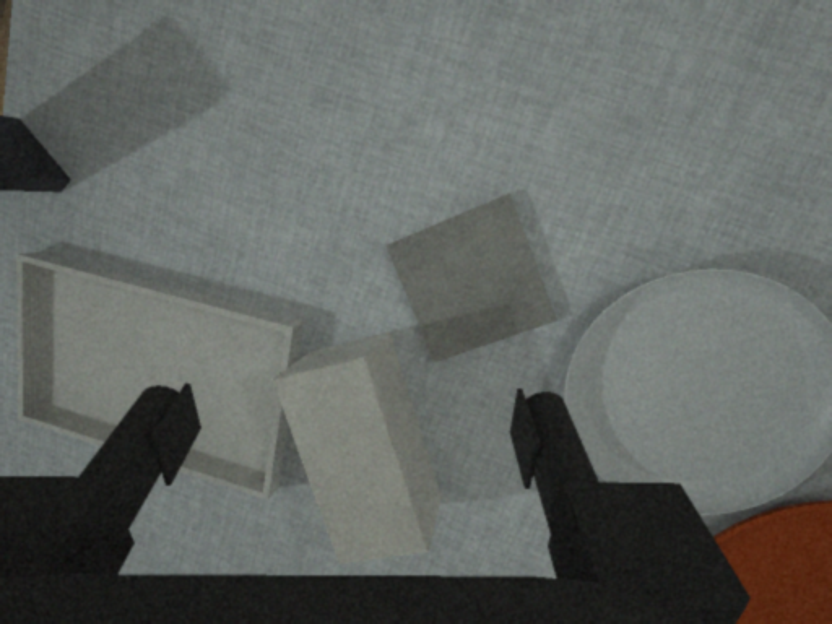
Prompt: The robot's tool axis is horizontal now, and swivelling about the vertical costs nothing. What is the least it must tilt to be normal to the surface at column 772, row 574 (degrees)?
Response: about 90 degrees

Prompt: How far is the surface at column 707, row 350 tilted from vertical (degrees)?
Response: about 90 degrees

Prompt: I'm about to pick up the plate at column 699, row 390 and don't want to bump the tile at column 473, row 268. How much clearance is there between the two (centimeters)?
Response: about 2 centimeters

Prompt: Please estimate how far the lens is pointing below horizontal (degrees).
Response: about 73 degrees

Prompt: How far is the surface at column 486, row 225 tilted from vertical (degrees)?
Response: about 90 degrees

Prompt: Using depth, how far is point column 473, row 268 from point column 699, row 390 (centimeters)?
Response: about 18 centimeters

